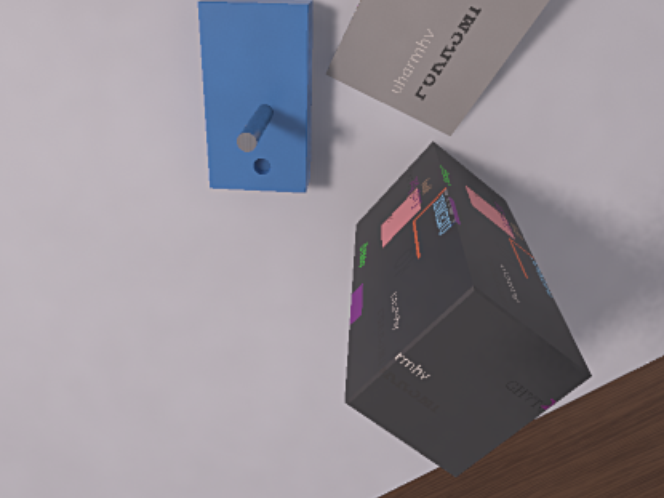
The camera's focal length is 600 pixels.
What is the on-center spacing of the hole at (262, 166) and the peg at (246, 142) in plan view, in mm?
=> 24mm
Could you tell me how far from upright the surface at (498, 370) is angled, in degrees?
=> 90°
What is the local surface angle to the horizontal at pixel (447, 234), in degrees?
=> 90°
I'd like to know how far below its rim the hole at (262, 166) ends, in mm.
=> 6mm
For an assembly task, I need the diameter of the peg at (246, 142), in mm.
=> 7mm
